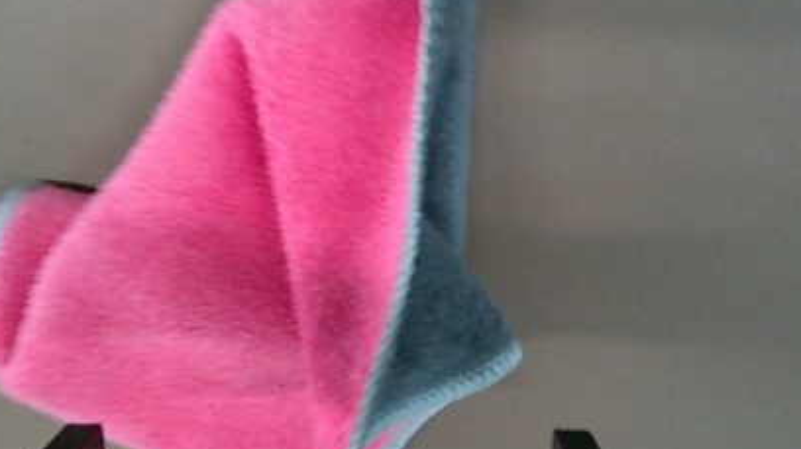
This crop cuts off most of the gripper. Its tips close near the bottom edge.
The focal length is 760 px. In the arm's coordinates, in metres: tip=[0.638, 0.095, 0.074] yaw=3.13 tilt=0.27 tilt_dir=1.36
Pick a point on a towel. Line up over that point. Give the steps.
Towel: at (260, 306)
Spot straight below the gripper: (345, 377)
Gap right in the picture ≈ -0.027 m
Gap up in the picture ≈ 0.001 m
Picture right, in the arm's axes = (cos(yaw), sin(yaw)) = (cos(3.13), sin(3.13)) = (-1.000, 0.012)
Picture up, in the arm's axes = (-sin(yaw), cos(yaw)) = (-0.012, -1.000)
Move = gap right * picture right + gap up * picture up = -0.027 * (-1.000, 0.012) + 0.001 * (-0.012, -1.000) = (0.027, -0.001) m
New position = tip + move = (0.638, 0.095) + (0.027, -0.001) = (0.665, 0.094) m
Length of the move = sqrt(0.027^2 + (-0.001)^2) = 0.027 m
Lined up before moving (within 0.02 m)? 0.027 >= 0.02, so no
